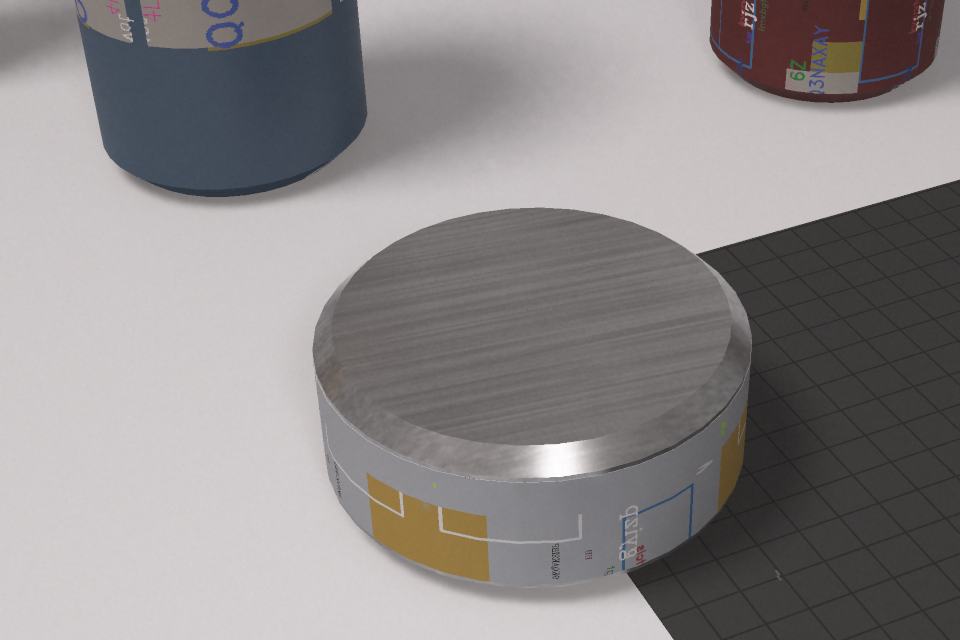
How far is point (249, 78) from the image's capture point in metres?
0.395

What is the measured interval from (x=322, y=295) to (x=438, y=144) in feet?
0.241

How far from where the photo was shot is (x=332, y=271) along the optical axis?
391 mm

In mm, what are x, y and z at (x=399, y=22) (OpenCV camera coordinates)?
(-25, -91, 498)

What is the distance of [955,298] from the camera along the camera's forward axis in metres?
0.372

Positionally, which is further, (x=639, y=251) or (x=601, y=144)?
(x=601, y=144)

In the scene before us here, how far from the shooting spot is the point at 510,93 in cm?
45.9

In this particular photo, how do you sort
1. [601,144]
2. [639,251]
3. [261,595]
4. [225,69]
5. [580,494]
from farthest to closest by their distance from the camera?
[601,144]
[225,69]
[639,251]
[261,595]
[580,494]

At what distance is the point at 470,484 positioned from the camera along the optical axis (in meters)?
0.285

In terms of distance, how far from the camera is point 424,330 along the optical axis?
1.020ft

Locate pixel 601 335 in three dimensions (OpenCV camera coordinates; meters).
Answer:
(0.023, 0.003, 0.308)

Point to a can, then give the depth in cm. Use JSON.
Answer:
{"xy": [533, 396], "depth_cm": 29.4}

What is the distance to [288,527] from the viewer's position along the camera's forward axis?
1.050 feet

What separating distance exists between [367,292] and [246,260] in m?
0.083

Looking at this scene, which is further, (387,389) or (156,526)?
(156,526)

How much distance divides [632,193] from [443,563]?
146 millimetres

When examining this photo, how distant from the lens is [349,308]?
1.042ft

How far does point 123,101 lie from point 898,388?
20.0 centimetres
